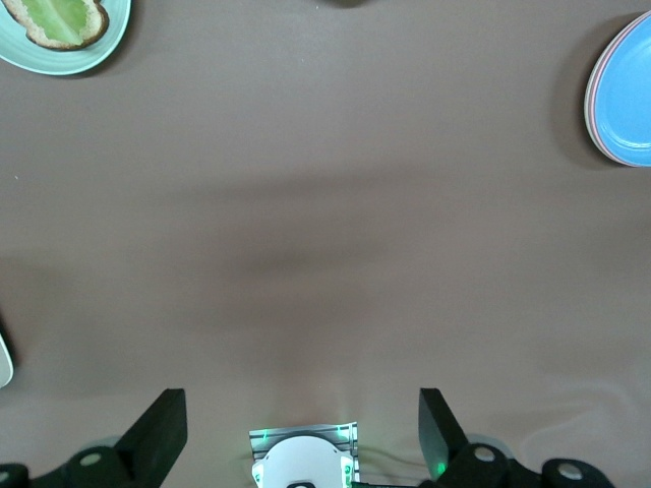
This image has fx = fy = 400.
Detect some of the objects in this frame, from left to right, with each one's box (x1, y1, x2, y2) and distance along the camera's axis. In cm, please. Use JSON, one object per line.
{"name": "mint green plate", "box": [0, 0, 131, 75], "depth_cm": 45.2}
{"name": "white plastic object", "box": [0, 336, 14, 388], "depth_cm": 59.7}
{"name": "bread slice", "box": [2, 0, 109, 51], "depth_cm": 42.4}
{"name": "blue plate", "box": [594, 14, 651, 167], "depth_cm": 51.9}

